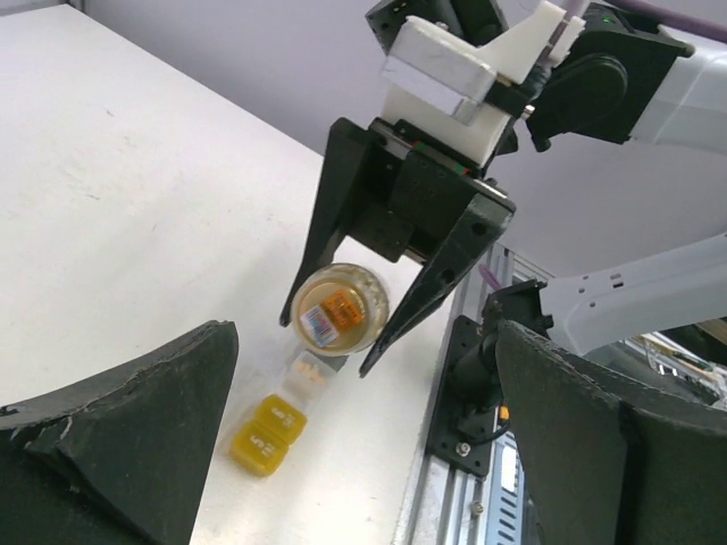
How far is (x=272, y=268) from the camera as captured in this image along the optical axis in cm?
50.2

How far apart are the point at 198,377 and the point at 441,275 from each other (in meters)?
0.151

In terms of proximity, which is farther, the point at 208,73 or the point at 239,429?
the point at 208,73

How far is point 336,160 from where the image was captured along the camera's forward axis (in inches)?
9.02

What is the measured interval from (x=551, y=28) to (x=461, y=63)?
1.36 inches

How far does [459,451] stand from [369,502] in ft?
0.367

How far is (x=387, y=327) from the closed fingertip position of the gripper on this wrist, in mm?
102

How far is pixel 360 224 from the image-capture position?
0.286 metres

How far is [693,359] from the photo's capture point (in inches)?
30.26

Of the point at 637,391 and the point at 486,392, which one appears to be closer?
the point at 637,391

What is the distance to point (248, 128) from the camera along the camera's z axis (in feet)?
2.113

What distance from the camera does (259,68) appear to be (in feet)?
2.207

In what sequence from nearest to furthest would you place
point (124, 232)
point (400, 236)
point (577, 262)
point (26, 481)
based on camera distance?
point (26, 481) → point (400, 236) → point (124, 232) → point (577, 262)

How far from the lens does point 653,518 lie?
2.60 inches

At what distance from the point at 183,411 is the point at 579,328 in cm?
36.1

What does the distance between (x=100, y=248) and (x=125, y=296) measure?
6.1cm

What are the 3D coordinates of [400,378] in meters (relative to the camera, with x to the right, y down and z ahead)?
(0.039, 0.110, 0.482)

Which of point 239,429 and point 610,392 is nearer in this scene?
point 610,392

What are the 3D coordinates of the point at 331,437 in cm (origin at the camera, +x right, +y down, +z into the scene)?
(-3.0, 14.7, 40.7)

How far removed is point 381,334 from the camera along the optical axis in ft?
0.826

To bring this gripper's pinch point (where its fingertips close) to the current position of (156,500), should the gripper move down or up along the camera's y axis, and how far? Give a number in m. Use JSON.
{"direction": "down", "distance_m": 0.031}

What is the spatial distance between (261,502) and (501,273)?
1.599ft

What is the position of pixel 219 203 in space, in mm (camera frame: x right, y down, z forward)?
(-172, -87, 529)

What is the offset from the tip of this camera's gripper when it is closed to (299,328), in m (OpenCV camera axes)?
(-0.031, 0.007, 0.065)

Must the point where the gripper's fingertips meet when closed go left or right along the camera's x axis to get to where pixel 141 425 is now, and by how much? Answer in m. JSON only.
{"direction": "left", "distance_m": 0.045}

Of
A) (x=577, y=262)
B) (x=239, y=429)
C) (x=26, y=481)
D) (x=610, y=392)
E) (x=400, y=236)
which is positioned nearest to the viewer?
(x=26, y=481)

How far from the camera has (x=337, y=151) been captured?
226mm
